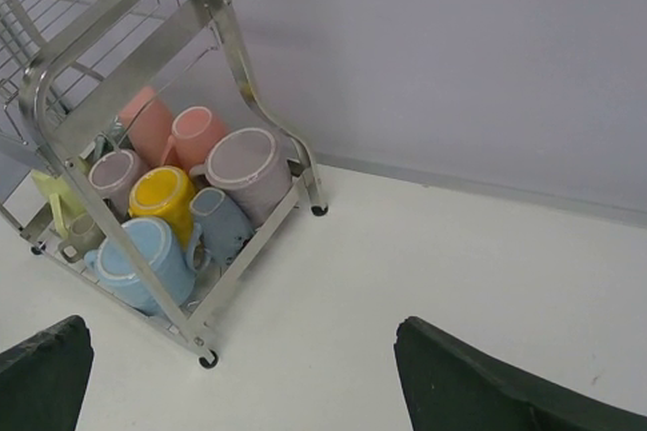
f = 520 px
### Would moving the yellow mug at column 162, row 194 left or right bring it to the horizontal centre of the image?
right

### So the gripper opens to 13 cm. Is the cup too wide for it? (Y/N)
N.

